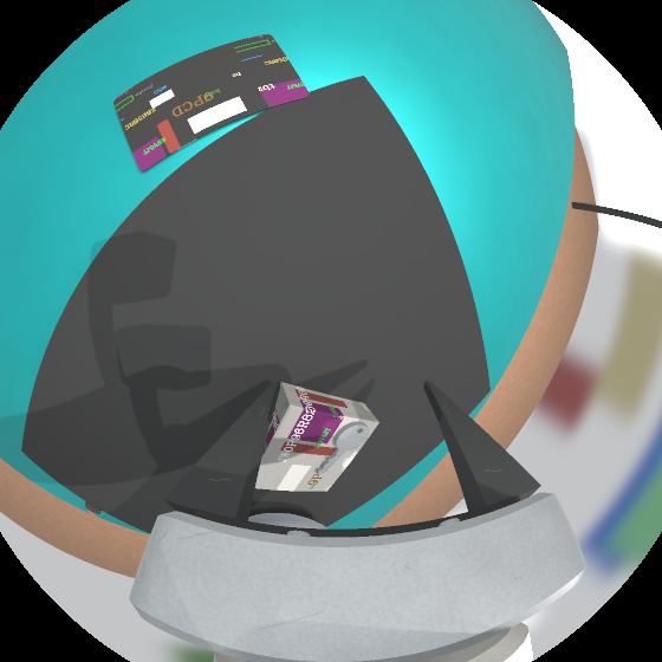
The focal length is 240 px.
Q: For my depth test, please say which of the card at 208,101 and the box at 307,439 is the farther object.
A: It's the box.
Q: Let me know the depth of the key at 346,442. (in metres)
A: Around 0.127 metres.
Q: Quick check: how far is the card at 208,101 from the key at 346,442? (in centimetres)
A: Looks like 18.9 centimetres.
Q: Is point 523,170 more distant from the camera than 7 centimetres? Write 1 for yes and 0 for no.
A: 1
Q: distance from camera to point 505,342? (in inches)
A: It's 8.3 inches away.
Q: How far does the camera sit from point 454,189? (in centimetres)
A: Its depth is about 12.5 centimetres.
